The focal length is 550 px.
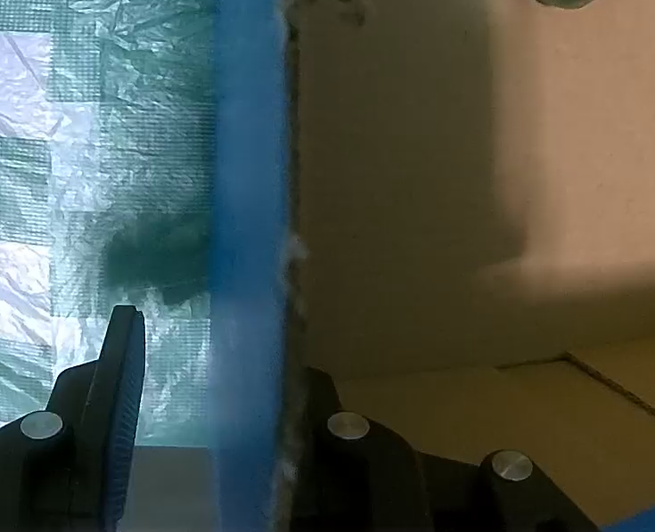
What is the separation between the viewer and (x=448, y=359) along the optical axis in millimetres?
198

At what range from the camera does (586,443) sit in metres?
0.137

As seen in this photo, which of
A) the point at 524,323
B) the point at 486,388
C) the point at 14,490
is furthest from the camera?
the point at 524,323

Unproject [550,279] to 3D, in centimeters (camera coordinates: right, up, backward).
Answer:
(8.9, -0.8, -20.4)

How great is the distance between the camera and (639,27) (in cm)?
19.3

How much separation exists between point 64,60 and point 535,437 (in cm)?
18.6

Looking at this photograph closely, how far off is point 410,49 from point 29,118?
5.06 inches

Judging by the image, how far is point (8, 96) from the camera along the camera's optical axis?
0.491 feet

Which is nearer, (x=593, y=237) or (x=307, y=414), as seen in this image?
(x=307, y=414)

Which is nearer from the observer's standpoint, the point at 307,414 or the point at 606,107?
the point at 307,414

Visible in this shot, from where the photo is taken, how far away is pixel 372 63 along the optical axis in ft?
0.537

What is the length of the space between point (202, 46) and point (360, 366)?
120 millimetres

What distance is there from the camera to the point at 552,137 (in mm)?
190

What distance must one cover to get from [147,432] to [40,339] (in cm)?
5.4

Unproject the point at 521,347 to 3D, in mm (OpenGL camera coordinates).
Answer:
(78, -34, -207)

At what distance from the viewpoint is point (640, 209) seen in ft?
0.694

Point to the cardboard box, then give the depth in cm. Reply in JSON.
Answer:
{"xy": [503, 150], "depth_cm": 18.5}

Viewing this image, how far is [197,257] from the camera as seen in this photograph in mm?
180
